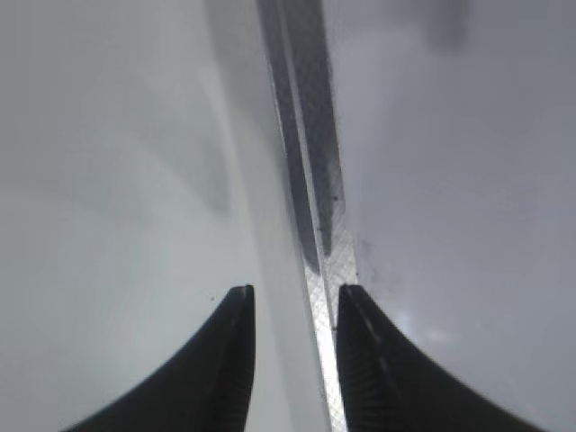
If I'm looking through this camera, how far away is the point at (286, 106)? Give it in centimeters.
Roughly 14.7 cm from the viewpoint.
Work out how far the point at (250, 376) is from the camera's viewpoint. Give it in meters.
It's roughly 0.110 m from the lens.
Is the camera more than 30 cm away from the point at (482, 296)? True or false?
false
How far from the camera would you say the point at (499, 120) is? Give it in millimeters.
The point at (499, 120) sits about 149 mm away.
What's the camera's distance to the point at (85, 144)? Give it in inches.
5.9 in.
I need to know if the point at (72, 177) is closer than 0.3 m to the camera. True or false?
true
